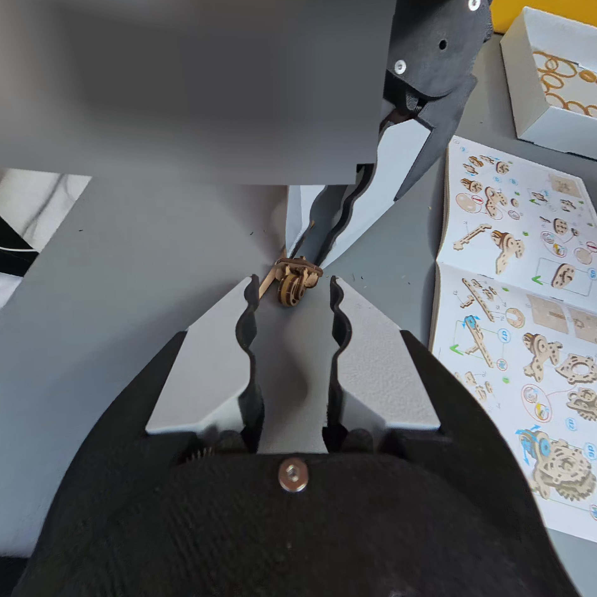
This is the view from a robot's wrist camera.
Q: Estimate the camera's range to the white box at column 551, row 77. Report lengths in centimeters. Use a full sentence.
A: The camera depth at the white box at column 551, row 77 is 31.6 cm.
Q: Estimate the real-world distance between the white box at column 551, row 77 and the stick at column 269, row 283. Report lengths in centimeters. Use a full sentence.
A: A string stretched from the white box at column 551, row 77 to the stick at column 269, row 283 would measure 45.4 cm.
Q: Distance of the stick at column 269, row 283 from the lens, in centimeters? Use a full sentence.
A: The camera is separated from the stick at column 269, row 283 by 17.3 cm.
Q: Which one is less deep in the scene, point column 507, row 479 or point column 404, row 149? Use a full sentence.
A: Between point column 404, row 149 and point column 507, row 479, the nearer to the camera turns out to be point column 507, row 479.
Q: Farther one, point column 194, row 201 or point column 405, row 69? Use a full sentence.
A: When point column 194, row 201 and point column 405, row 69 are compared by camera distance, the farther is point column 194, row 201.
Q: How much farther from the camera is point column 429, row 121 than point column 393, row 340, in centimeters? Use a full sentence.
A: The depth of point column 429, row 121 exceeds that of point column 393, row 340 by 5.5 cm.
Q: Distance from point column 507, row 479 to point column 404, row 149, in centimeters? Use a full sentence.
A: The actual distance between point column 404, row 149 and point column 507, row 479 is close to 15.7 cm.
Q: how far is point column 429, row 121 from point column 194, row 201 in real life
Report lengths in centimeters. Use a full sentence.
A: The real-world distance between point column 194, row 201 and point column 429, row 121 is approximately 16.2 cm.
